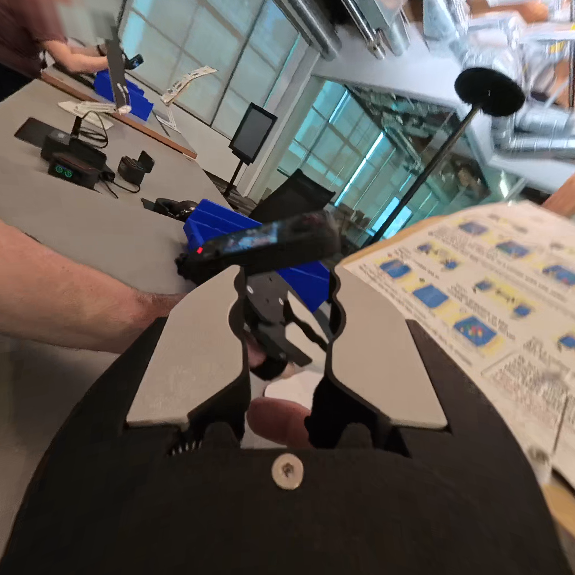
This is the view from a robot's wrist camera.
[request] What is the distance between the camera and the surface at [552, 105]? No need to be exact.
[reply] 288 cm
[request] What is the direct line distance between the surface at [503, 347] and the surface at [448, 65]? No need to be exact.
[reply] 391 cm
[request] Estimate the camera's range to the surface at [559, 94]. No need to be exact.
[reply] 273 cm
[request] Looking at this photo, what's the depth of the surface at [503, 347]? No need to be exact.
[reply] 26 cm
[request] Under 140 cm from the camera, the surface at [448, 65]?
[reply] no
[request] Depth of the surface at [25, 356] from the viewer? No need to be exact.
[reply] 23 cm
